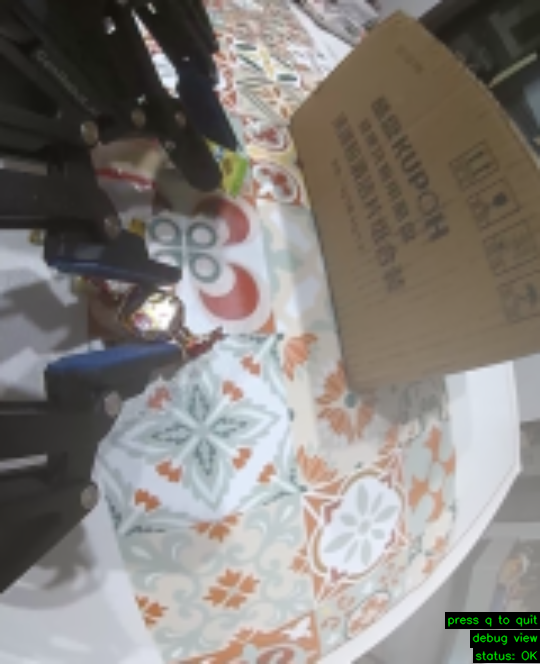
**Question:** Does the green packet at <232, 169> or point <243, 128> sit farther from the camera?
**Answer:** point <243, 128>

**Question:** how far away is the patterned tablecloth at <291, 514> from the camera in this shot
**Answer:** 15.1 cm

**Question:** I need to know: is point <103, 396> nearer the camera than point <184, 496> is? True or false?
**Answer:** true

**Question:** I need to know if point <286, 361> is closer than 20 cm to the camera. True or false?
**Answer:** true

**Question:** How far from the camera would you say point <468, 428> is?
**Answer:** 28.1 cm

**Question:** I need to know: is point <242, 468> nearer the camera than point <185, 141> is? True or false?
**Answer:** false

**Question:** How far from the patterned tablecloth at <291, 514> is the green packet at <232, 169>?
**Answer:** 19.0 cm

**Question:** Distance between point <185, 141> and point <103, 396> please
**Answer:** 10.6 cm

